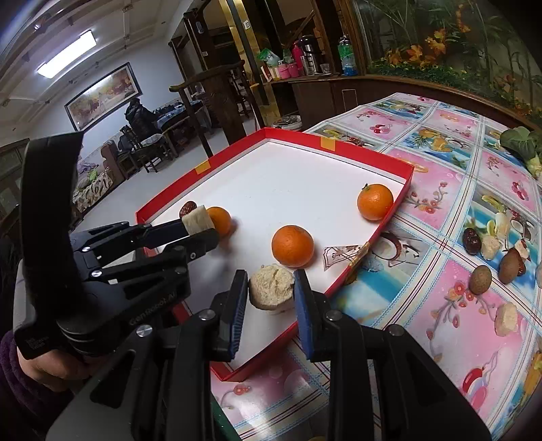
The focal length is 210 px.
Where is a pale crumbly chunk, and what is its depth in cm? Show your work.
Position in the image: (272, 287)
Edge pixels: (270, 311), (272, 264)
Size in pixels = √((272 - 270)² + (311 - 264)²) = 47 px
Physical size ≈ 2.7 cm
Distance from the camera = focal length · physical size / size in pixels = 210 · 2.7 / 47 = 12.1 cm
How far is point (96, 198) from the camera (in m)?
3.090
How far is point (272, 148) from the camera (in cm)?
33.3
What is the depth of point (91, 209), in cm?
313.1
